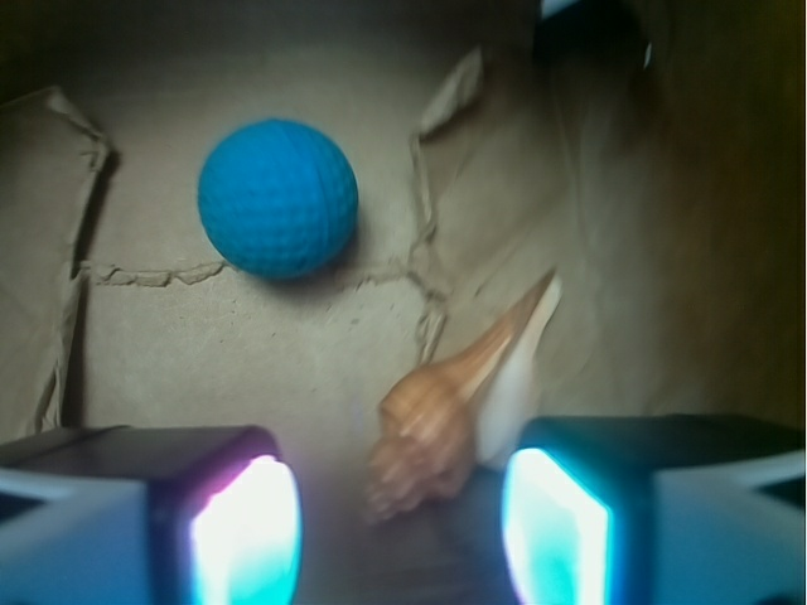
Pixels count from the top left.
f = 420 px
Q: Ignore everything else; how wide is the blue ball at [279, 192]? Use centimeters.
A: 3.9 cm
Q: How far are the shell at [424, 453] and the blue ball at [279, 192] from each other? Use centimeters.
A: 6.8 cm
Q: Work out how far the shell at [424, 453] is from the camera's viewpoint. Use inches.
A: 3.6 in
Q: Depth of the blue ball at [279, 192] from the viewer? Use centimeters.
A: 9.5 cm
